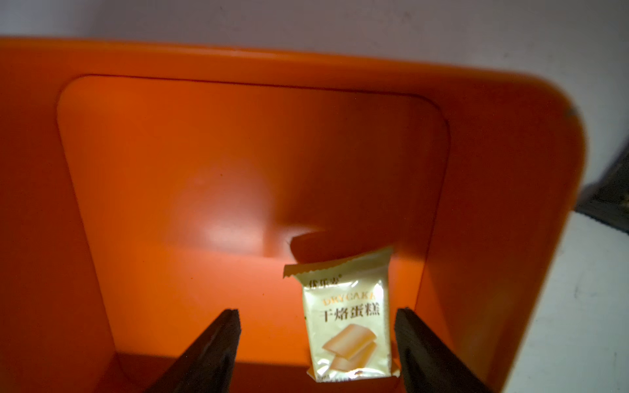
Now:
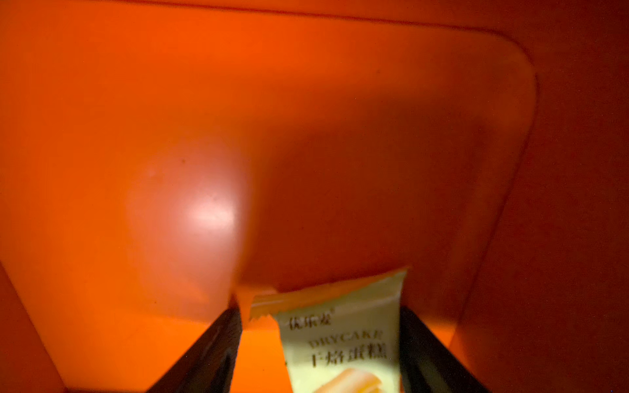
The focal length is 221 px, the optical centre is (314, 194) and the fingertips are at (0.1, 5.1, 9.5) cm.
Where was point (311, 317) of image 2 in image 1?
[325, 280]
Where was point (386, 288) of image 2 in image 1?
[377, 260]
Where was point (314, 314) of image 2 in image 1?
[327, 278]
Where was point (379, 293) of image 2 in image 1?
[373, 264]
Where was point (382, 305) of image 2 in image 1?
[376, 272]
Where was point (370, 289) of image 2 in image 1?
[365, 261]
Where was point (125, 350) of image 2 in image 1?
[166, 320]
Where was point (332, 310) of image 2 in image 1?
[340, 276]
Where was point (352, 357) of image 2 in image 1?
[353, 314]
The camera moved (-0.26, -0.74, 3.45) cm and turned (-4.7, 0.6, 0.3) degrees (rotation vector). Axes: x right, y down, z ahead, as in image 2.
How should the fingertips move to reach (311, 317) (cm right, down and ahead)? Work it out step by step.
In image 1: (325, 280)
Lens distortion: small
Corrected for the turn = (325, 280) rotated by (4.7, -0.6, -0.3) degrees = (323, 260)
Disparity in y = 260 − 317 = -57 px
Pixels from centre = 260 − 194 = 66 px
Depth = (focal length × move down − pixels from centre × move ahead) / disparity = (221 × (-0.74) − 66 × 3.45) / (-57) = (-163.54 − 227.7) / (-57) = -391.24 / (-57) = 6.9 cm
Right of the camera ≈ -0.1 cm
Down from the camera ≈ 3.6 cm
Offset = (right, down, depth) − fingertips = (-0.1, 3.6, 6.9) − (0.1, 5.1, 9.5) = (-0.2, -1.5, -2.6) cm
Between the fingers? no
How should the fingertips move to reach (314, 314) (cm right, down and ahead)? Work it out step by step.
In image 1: (327, 278)
Lens distortion: small
Corrected for the turn = (327, 278) rotated by (4.7, -0.6, -0.3) degrees = (325, 258)
Disparity in y = 258 − 314 = -56 px
Pixels from centre = 258 − 194 = 64 px
Depth = (focal length × move down − pixels from centre × move ahead) / disparity = (221 × (-0.74) − 64 × 3.45) / (-56) = (-163.54 − 220.8) / (-56) = -384.34 / (-56) = 6.9 cm
Right of the camera ≈ 0.0 cm
Down from the camera ≈ 3.5 cm
Offset = (right, down, depth) − fingertips = (0.0, 3.5, 6.9) − (0.1, 5.1, 9.5) = (-0.1, -1.6, -2.6) cm
Between the fingers? no
